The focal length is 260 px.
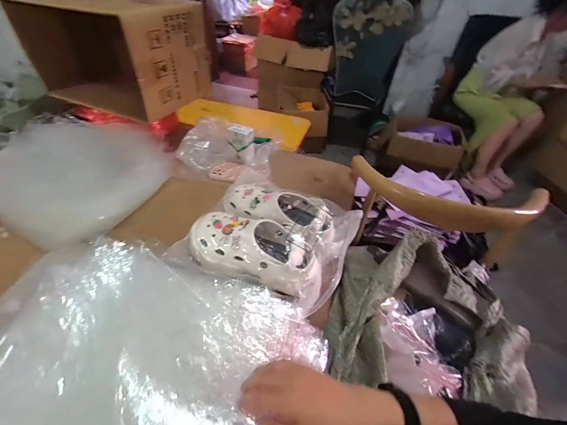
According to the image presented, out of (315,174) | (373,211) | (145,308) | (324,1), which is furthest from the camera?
(324,1)

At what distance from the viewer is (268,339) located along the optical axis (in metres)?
0.41

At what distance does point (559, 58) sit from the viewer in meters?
1.38

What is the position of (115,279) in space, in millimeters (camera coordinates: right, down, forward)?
(-286, 113, 446)

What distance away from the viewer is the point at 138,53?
0.59m

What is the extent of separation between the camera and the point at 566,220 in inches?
55.19

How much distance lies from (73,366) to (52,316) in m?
0.09

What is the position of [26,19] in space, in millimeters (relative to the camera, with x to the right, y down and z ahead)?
(-617, -463, 630)

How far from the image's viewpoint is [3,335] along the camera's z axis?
377 mm

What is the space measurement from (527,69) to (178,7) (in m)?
1.70

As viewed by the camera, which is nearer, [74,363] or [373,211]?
[74,363]

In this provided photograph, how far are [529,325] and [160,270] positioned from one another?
1.59 metres

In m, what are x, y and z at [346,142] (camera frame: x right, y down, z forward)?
(0.458, -0.511, 1.906)

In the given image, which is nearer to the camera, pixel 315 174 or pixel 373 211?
pixel 315 174

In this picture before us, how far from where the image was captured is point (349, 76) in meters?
1.54

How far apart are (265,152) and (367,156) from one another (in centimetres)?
139.2

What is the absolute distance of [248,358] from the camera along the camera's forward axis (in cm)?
39.3

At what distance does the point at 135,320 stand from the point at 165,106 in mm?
550

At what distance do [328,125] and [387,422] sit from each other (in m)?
1.74

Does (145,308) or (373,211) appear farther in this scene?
(373,211)

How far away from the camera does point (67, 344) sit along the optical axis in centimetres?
38.6

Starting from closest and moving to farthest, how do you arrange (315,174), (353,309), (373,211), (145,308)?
1. (145,308)
2. (353,309)
3. (315,174)
4. (373,211)

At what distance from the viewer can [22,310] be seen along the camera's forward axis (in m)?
0.40
